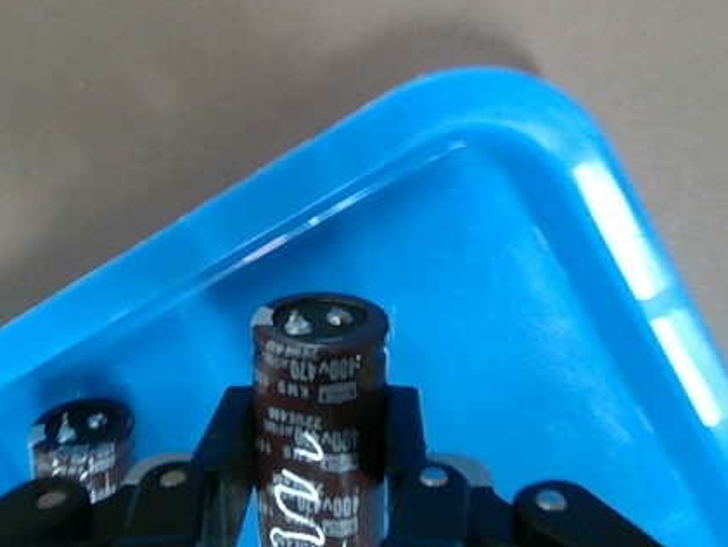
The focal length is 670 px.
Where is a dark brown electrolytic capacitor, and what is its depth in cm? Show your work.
Position in the image: (82, 440)
Edge pixels: (30, 446), (132, 451)
Size in the image = √((132 - 30)² + (451 - 446)²) = 102 px
Real size ≈ 2.9 cm
Depth = focal length · real size / size in the image = 670 · 2.9 / 102 = 19.0 cm
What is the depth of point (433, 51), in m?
0.184
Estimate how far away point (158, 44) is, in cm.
18.9
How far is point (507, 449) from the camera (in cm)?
21.3
